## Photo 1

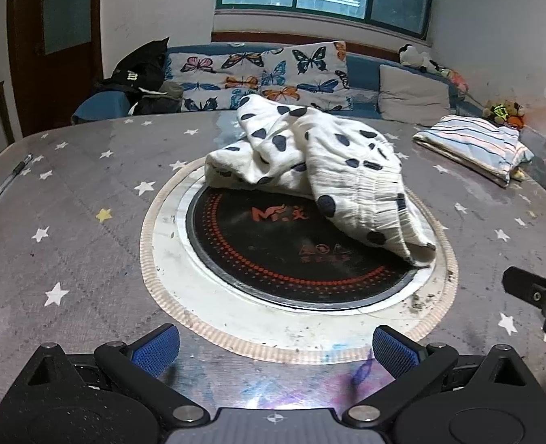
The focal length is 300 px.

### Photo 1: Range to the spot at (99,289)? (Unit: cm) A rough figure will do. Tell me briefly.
Approximately 20 cm.

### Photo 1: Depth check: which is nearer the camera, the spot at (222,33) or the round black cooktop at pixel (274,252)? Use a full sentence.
The closer one is the round black cooktop at pixel (274,252).

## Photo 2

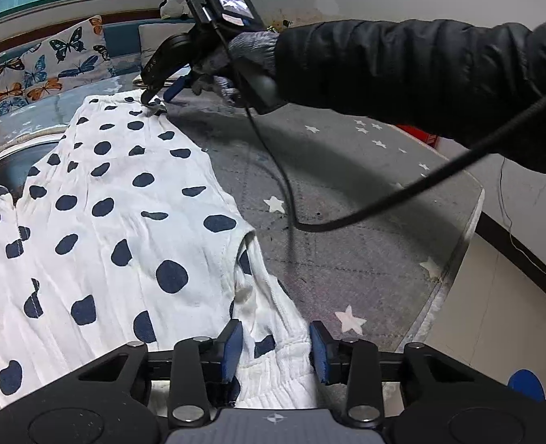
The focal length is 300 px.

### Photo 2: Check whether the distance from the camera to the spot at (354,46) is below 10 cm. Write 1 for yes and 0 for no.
0

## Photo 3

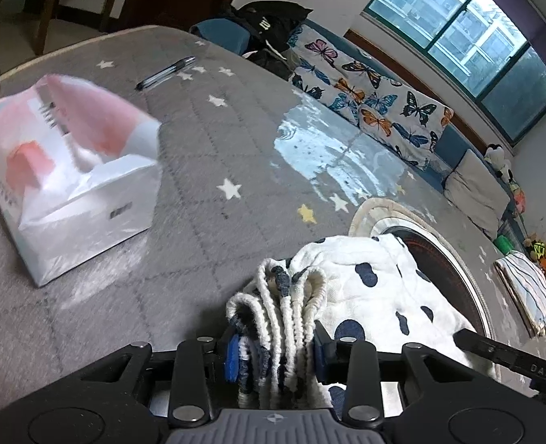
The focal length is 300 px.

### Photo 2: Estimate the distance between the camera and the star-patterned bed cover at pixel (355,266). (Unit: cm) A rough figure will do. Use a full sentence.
The camera is 21 cm from the star-patterned bed cover at pixel (355,266).

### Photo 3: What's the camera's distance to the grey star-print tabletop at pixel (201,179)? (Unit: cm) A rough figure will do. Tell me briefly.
About 24 cm from the camera.

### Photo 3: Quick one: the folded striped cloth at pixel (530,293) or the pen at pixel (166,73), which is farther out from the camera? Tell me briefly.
Probably the folded striped cloth.

